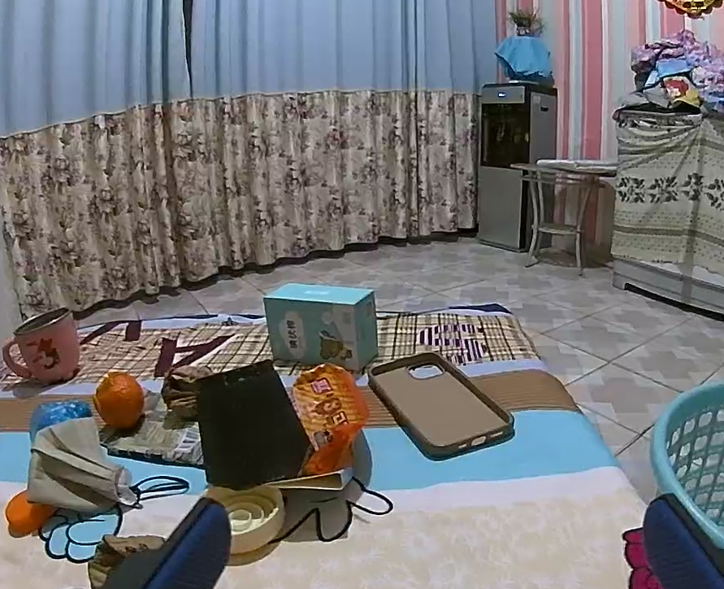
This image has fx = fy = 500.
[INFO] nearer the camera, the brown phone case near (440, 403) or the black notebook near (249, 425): The black notebook.
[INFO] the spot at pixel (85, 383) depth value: 19.6 inches.
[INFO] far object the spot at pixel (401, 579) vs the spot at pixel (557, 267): The spot at pixel (557, 267).
